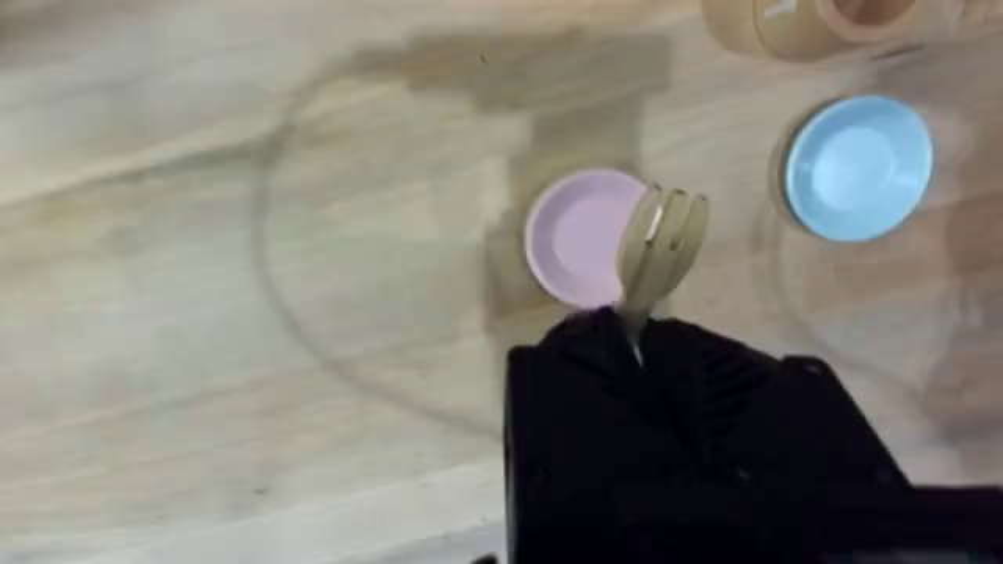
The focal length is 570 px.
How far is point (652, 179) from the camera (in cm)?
32.3
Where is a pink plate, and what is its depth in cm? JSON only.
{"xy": [583, 209], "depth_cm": 32.1}
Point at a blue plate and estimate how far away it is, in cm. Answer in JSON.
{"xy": [858, 171], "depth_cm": 32.0}
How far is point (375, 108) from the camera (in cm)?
31.3
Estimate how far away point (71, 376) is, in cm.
34.6
